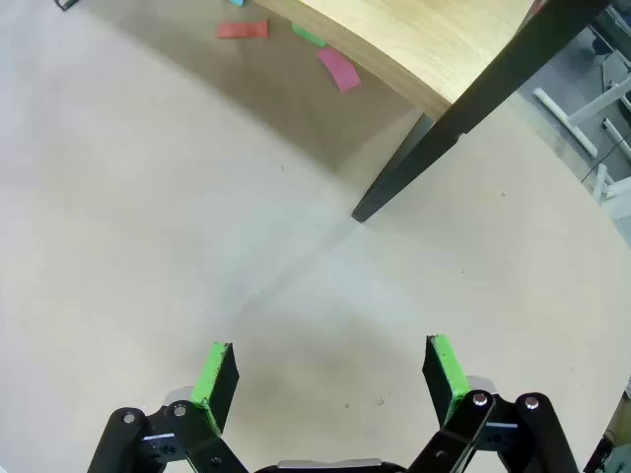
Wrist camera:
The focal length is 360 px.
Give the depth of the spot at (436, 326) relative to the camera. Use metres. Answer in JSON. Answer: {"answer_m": 0.265}
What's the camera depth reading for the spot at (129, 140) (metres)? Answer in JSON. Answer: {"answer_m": 0.255}
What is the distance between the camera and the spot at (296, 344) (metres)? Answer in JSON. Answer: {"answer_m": 0.250}
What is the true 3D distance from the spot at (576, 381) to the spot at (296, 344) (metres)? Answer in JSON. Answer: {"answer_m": 0.292}
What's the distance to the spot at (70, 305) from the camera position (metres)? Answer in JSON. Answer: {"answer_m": 0.230}
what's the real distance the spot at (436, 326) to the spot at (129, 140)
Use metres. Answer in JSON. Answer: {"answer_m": 0.290}
